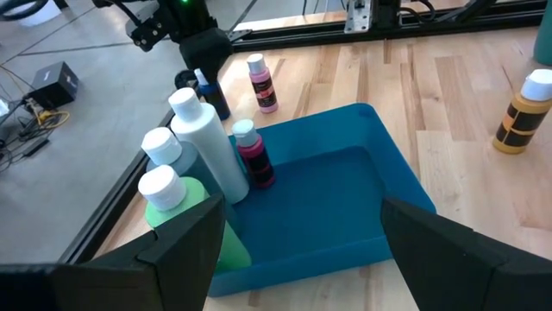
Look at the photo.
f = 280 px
Q1. To pan the camera from the green bottle near column 173, row 193 toward the pink bottle near column 260, row 72, which way should it turn, left or right? Format: JSON
A1. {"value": "right"}

Q2. Would a student be correct in claiming the camera is closer to the pink bottle near column 260, row 72 than to the tall white bottle near column 196, row 125? Format: JSON
A2. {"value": "no"}

Q3. Sweeping left in the camera image, does the gripper travel toward or away from the green bottle near column 173, row 193? Format: JSON
A3. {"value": "toward"}

Q4. Is the statement 'the tall white bottle near column 196, row 125 is to the left of the gripper, as the camera sees it' false or true? Format: JSON
A4. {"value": "true"}

Q5. Is it correct to say that the small blue bottle near column 211, row 92 sits nearer to the camera than the green bottle near column 173, row 193? Format: JSON
A5. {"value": "no"}

